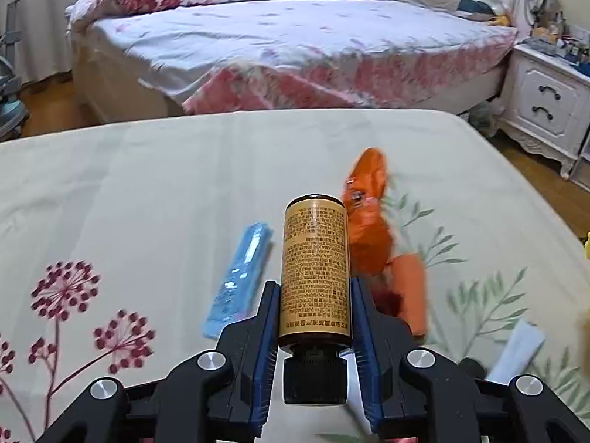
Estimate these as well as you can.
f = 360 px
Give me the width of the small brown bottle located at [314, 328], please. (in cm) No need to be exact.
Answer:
2 cm
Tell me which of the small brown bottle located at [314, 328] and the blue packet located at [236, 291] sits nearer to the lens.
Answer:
The small brown bottle
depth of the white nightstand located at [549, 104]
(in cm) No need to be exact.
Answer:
151 cm
